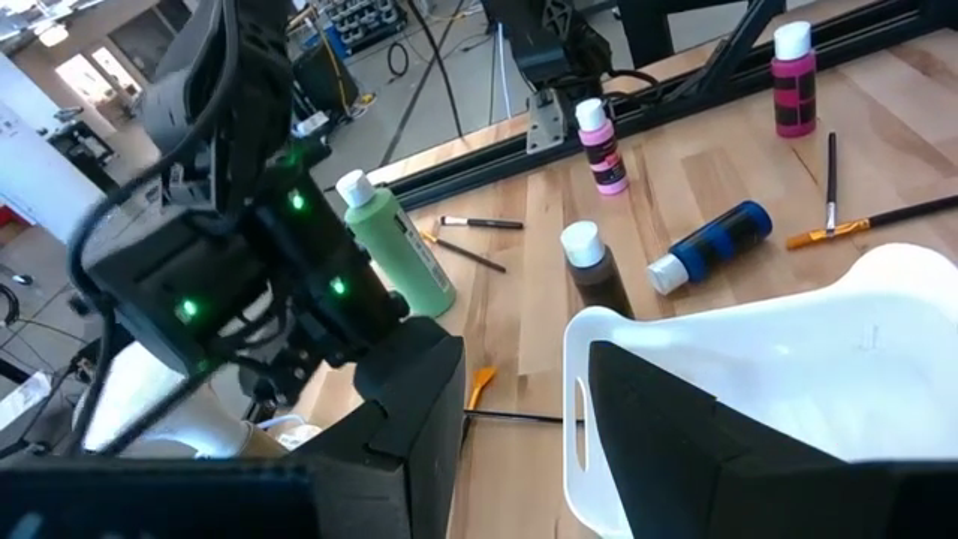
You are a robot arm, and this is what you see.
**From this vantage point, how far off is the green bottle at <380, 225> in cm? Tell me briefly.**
Maybe 42.8 centimeters.

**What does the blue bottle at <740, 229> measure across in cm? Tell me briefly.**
About 3.0 centimeters.

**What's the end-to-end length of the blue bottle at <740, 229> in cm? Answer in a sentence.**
It's 10.3 centimeters long.

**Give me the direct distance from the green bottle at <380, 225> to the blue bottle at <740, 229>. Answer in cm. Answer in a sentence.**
I get 29.4 centimeters.

